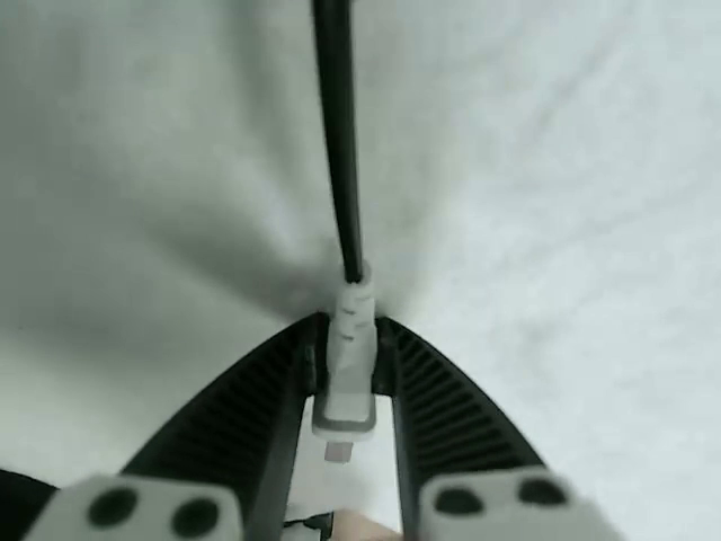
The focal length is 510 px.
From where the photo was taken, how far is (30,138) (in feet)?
0.33

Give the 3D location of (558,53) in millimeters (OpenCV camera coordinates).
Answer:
(34, -35, 87)

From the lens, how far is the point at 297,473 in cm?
15.9

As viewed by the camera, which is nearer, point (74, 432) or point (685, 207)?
point (685, 207)

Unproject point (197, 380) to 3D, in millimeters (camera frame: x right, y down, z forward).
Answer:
(-43, 32, 141)

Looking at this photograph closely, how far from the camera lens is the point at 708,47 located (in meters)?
0.09

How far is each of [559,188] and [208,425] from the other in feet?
0.26

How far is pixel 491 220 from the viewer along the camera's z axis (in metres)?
0.11

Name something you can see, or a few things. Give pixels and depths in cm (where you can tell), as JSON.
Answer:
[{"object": "white plug", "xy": [350, 377], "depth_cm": 11.8}, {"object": "black cord", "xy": [336, 135]}]

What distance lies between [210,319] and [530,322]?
7.8 centimetres

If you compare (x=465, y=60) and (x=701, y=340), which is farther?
(x=701, y=340)

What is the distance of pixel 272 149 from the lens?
10.0 centimetres

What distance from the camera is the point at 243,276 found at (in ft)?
0.39

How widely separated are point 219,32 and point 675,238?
97mm

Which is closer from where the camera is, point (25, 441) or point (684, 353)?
point (684, 353)

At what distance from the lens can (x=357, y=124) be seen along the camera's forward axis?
0.10 m

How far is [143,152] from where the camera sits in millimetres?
102

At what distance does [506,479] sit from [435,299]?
4.9 centimetres
